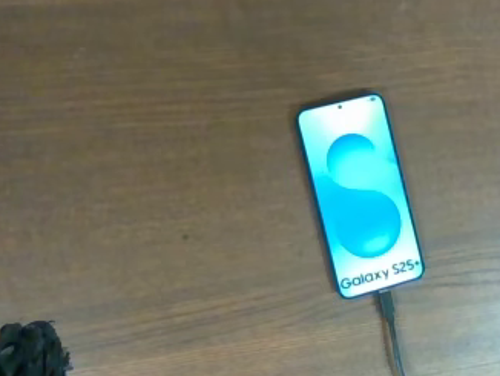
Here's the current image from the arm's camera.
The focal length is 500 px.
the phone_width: 7.4 centimetres
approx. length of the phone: 15.7 centimetres
